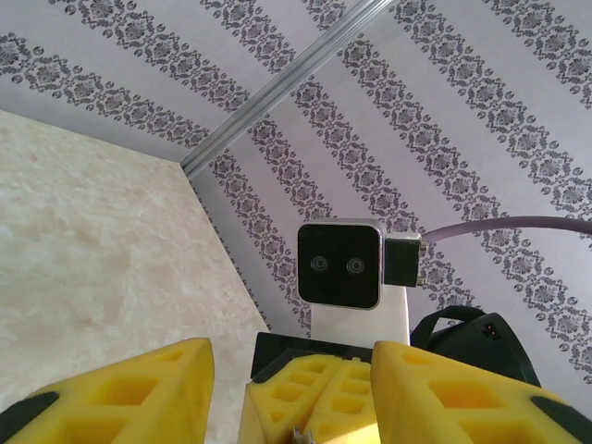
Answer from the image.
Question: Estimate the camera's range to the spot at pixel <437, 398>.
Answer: 2.5 inches

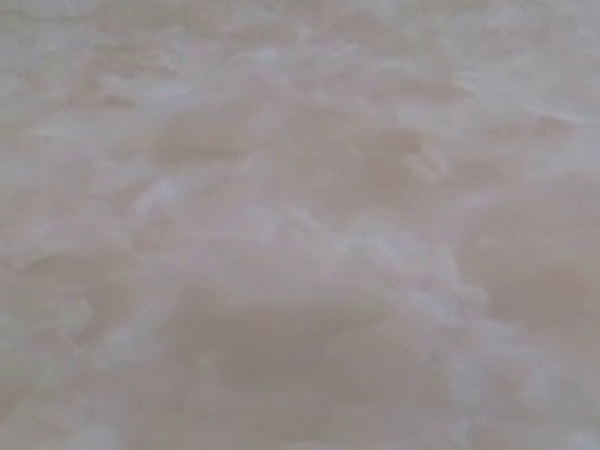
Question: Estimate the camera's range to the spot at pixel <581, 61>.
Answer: 12.6 inches

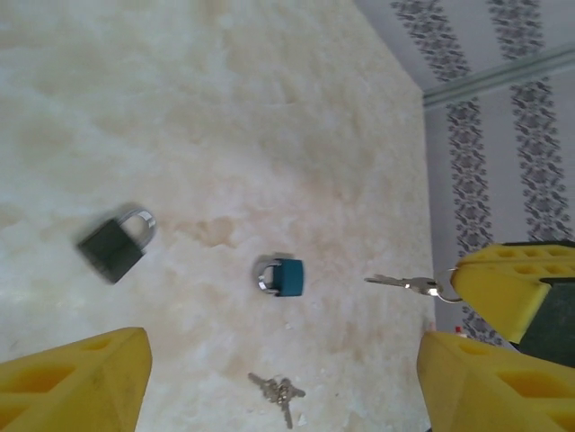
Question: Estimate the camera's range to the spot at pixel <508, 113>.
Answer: 30.2 inches

